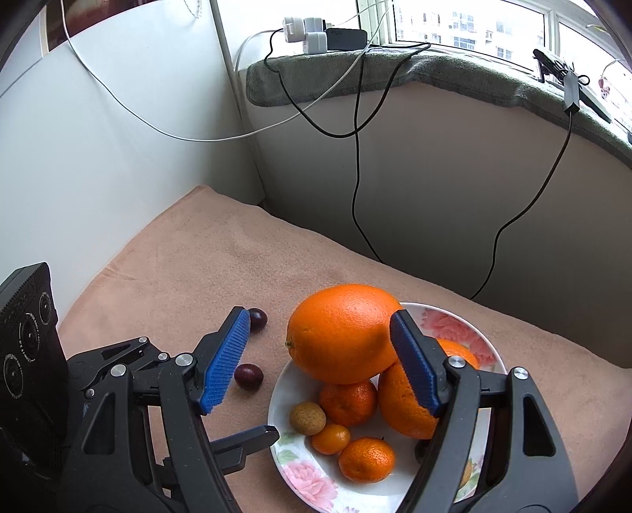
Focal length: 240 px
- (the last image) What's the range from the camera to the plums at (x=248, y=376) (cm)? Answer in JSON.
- {"value_cm": 17.4}
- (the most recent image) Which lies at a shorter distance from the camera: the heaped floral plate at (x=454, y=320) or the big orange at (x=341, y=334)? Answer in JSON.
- {"value": "big orange"}
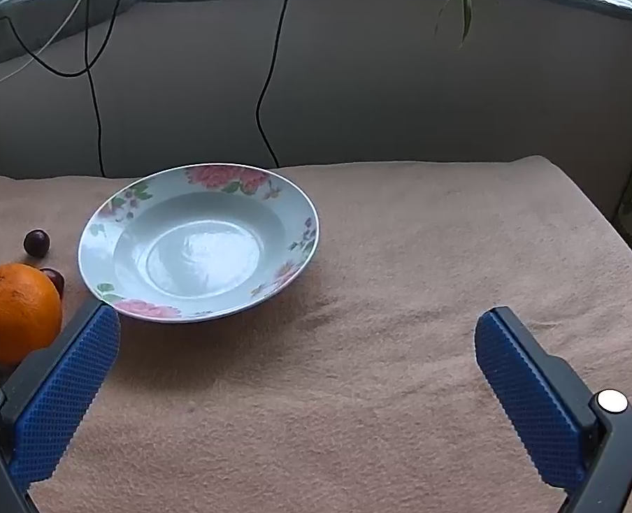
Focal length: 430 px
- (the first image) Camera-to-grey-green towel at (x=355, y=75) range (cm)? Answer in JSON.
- {"value_cm": 24.6}
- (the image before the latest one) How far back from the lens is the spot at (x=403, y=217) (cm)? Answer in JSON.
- {"value_cm": 35.4}
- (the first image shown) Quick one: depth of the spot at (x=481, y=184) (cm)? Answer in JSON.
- {"value_cm": 24.1}
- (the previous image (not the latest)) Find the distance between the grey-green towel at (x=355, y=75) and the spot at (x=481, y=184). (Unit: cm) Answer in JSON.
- {"value_cm": 20.7}
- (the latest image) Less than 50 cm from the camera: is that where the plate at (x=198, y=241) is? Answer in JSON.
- {"value": true}
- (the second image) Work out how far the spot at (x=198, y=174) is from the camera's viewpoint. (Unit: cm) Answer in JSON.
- {"value_cm": 36.5}
